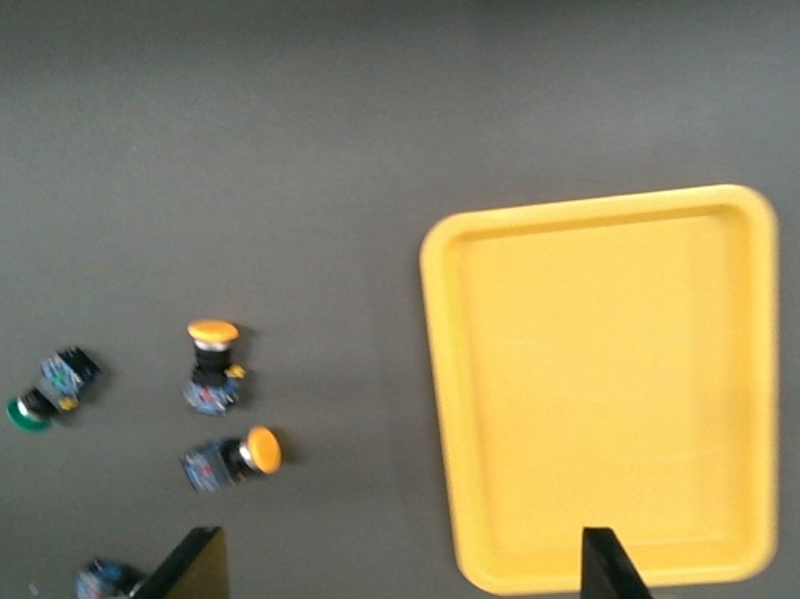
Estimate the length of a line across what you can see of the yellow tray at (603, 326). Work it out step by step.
Physical size ≈ 26.9 cm
Opposite edges: (438, 405), (775, 379)
Size in the image = sqrt((775 - 438)^2 + (405 - 379)^2) = 338 px
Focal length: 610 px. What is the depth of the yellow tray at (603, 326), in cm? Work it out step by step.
Depth = focal length * physical size / size in the image = 610 * 26.9 / 338 = 48.5 cm
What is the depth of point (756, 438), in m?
0.489
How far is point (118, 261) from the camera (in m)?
0.531
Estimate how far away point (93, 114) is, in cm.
50.4
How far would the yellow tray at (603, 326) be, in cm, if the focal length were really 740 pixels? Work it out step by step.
Depth = focal length * physical size / size in the image = 740 * 26.9 / 338 = 58.9 cm
